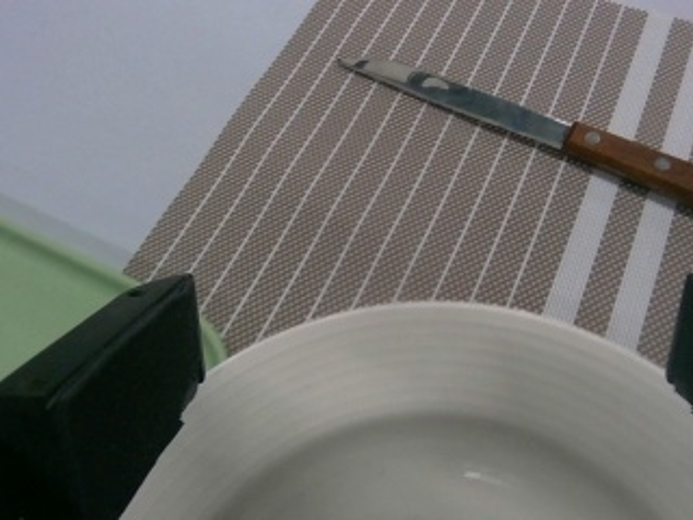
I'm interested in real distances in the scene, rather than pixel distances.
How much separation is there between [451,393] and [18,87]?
24.4 cm

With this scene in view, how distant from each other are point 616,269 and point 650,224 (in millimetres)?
25

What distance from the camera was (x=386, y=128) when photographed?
203 mm

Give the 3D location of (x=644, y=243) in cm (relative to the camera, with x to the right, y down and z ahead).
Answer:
(11.3, -0.6, 16.8)

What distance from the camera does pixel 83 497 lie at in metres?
0.060

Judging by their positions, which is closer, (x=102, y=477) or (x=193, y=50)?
(x=102, y=477)

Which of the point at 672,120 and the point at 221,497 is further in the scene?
the point at 672,120

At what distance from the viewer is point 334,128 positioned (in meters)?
0.207

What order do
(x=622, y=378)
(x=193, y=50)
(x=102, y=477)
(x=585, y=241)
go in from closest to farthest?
1. (x=102, y=477)
2. (x=622, y=378)
3. (x=585, y=241)
4. (x=193, y=50)

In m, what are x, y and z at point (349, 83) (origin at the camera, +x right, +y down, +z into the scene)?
(0.002, -0.080, 0.215)

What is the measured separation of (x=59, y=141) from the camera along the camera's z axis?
0.221 meters

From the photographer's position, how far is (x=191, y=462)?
0.427 feet

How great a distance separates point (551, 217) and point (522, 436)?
0.088 meters

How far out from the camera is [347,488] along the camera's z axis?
5.43 inches

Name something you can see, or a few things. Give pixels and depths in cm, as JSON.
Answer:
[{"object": "knife", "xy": [605, 146], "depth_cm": 17.4}]

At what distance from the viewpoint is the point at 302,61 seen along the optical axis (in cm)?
22.4

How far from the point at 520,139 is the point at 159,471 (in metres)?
0.174

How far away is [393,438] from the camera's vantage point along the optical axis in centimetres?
13.4
